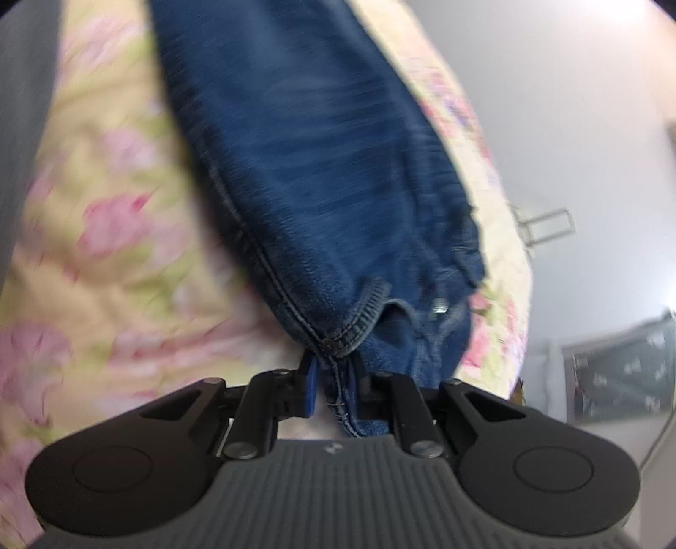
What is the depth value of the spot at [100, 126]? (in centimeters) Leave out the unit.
11.9
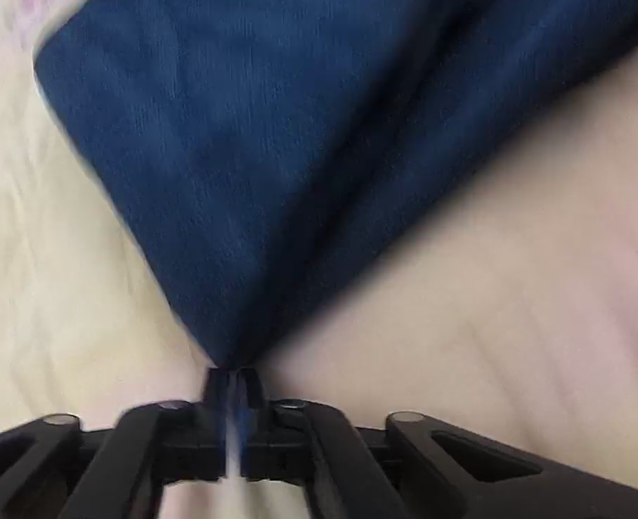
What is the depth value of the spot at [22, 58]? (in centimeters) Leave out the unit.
37.9
